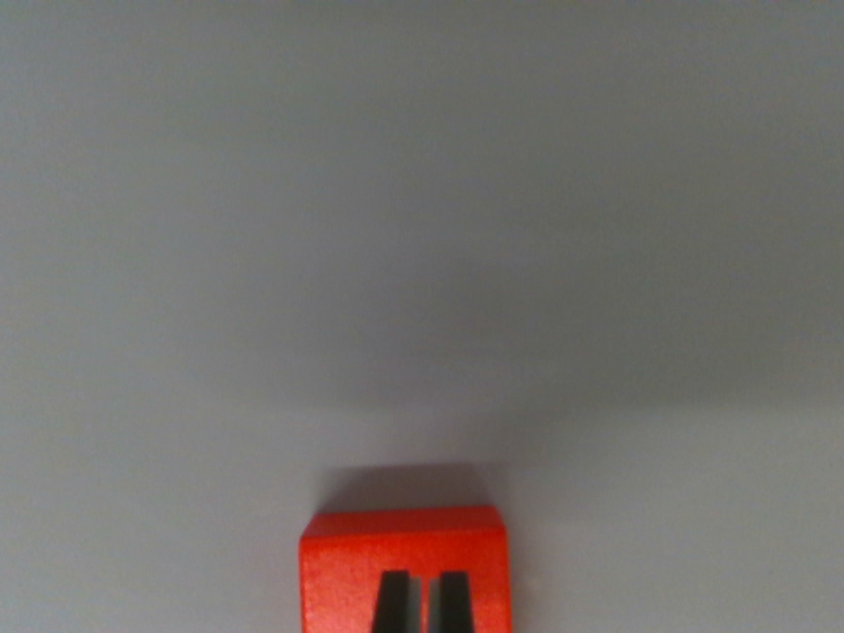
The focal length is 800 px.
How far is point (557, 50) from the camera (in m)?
0.185
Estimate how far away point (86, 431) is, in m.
0.186
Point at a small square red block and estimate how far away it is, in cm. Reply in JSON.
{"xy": [347, 547], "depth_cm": 16.7}
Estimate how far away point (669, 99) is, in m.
0.186
